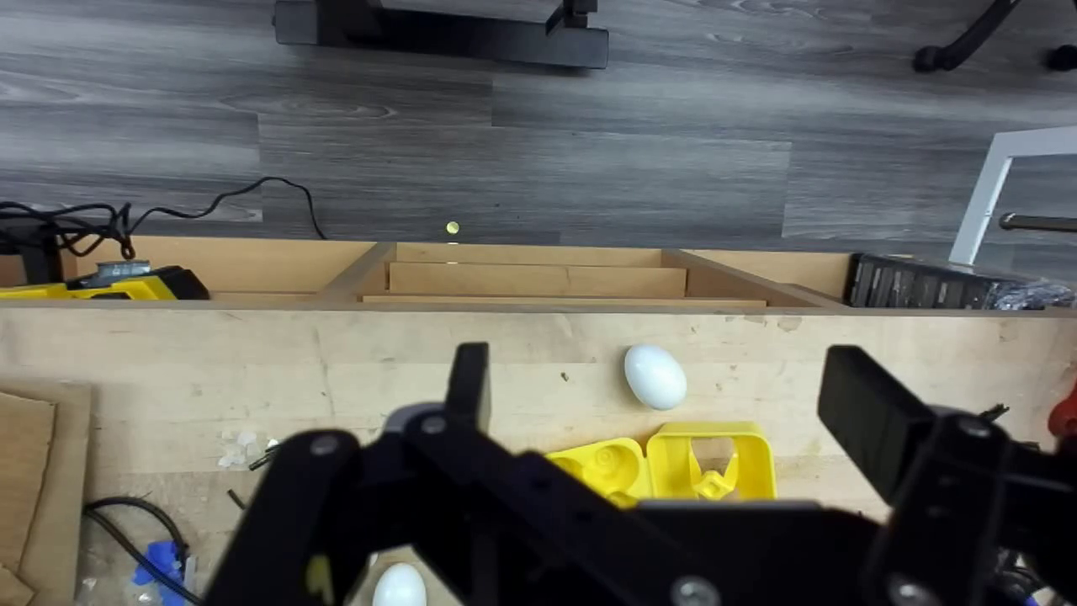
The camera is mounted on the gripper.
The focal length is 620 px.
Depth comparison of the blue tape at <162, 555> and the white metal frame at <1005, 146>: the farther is the white metal frame.
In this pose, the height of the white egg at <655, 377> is 3.9 cm.
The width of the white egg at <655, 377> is 6.0 cm.
